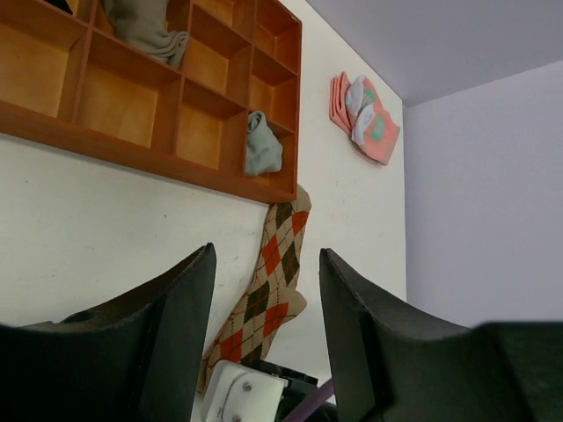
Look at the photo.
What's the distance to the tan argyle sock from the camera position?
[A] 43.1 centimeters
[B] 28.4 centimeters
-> [A]
